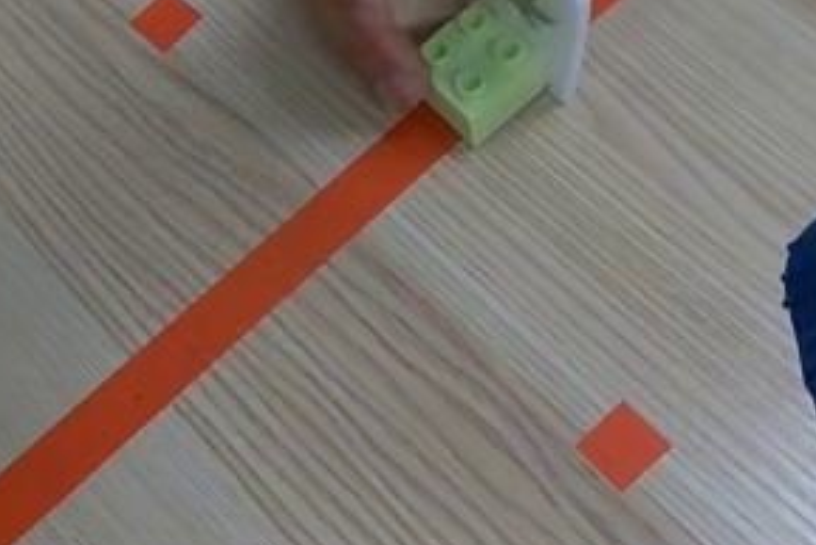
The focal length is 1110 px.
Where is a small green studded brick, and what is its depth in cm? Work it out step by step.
Location: (484, 66)
Opposite edges: (435, 108), (523, 33)
Size in pixels = √((523 − 435)² + (108 − 33)²) = 116 px
Actual size ≈ 3.7 cm
Depth = focal length × actual size ÷ size in pixels = 1110 × 3.7 ÷ 116 = 35.4 cm
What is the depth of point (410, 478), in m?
0.32
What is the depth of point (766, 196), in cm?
34.8
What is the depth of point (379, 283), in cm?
34.4
